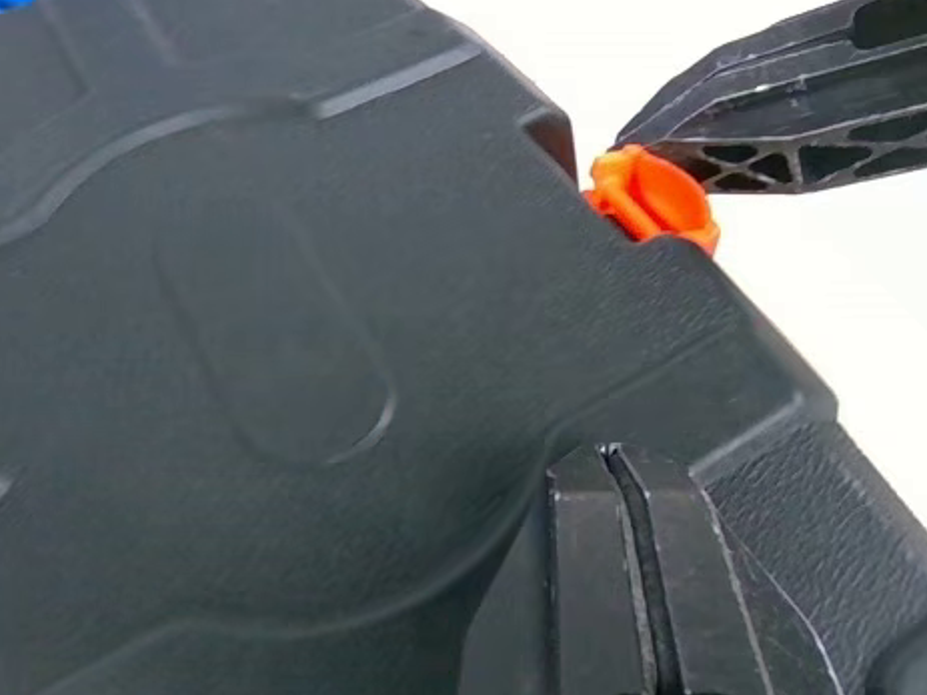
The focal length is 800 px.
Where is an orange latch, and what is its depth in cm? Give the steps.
Location: (649, 199)
Opposite edges: (591, 165), (719, 239)
Apparent size = √((719 - 591)² + (239 - 165)²) = 148 px
Real size ≈ 2.7 cm
Distance = focal length · real size / apparent size = 800 · 2.7 / 148 = 14.6 cm
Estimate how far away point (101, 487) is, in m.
0.115
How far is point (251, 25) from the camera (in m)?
0.161
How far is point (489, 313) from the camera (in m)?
0.124
